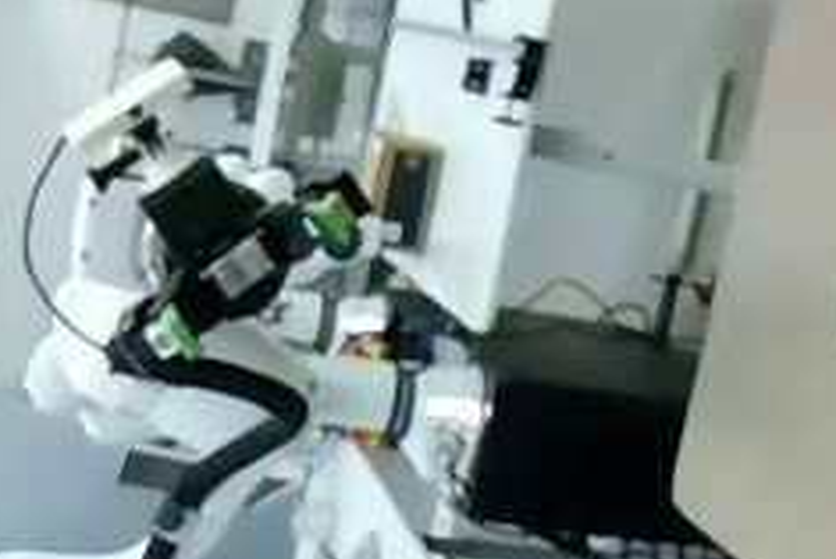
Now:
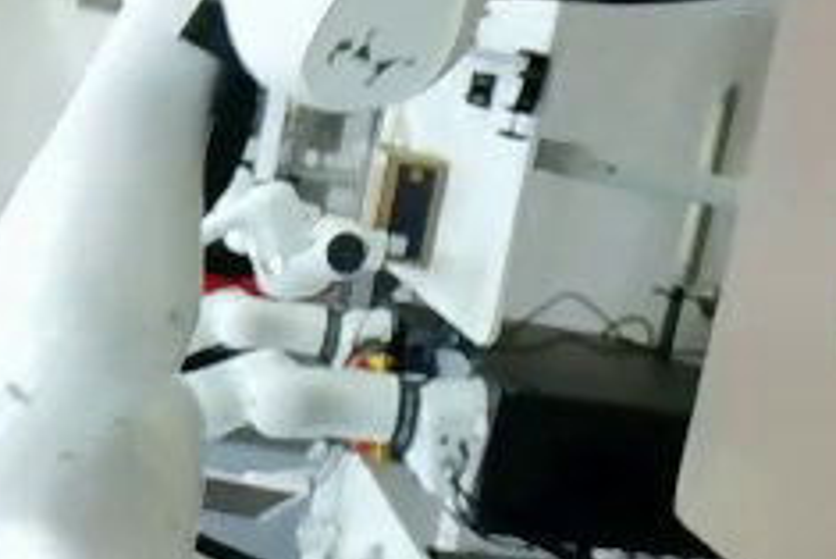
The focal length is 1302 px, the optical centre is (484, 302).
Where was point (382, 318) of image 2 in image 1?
[377, 305]
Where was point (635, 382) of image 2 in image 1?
[631, 370]
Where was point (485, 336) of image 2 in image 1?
[481, 323]
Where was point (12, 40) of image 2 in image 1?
[6, 27]
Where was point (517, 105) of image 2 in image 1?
[513, 91]
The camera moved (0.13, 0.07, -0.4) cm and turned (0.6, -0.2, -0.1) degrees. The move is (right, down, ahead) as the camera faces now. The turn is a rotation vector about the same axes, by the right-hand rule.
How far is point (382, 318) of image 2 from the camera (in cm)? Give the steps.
Match in image 1: (377, 305)
Lens distortion: small
Without the rotation = (377, 305) rotated by (-0.6, 0.2, 0.1) degrees = (382, 318)
Disparity in x = 382 − 382 = 0 px, too small to triangulate
Depth by eye ≈ 236.3 cm
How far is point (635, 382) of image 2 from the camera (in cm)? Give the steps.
Match in image 1: (631, 370)
Lens distortion: small
Without the rotation = (631, 370) rotated by (-0.6, 0.2, 0.1) degrees = (636, 384)
Disparity in y = 384 − 382 = 2 px, too small to triangulate
Depth by eye ≈ 217.2 cm
